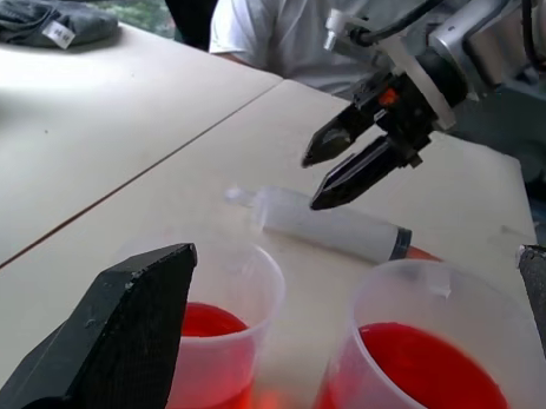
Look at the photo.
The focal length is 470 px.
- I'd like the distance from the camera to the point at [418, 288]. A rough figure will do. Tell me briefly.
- The depth at the point at [418, 288] is 23cm.
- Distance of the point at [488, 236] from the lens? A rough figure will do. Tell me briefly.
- The depth of the point at [488, 236] is 46cm.
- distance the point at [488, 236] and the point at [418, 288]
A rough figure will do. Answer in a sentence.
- The 3D distance between the point at [488, 236] and the point at [418, 288] comes to 27cm.
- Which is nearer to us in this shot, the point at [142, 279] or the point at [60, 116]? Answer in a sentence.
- Out of the point at [142, 279] and the point at [60, 116], closest to the camera is the point at [142, 279].
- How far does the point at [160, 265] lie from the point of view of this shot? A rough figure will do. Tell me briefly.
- The point at [160, 265] is at a depth of 8cm.
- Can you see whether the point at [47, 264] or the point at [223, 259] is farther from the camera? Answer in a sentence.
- Between the point at [47, 264] and the point at [223, 259], the greater distance from the camera belongs to the point at [47, 264].
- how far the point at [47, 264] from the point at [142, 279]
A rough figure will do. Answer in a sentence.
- Going straight from the point at [47, 264] to the point at [142, 279] covers 27cm.
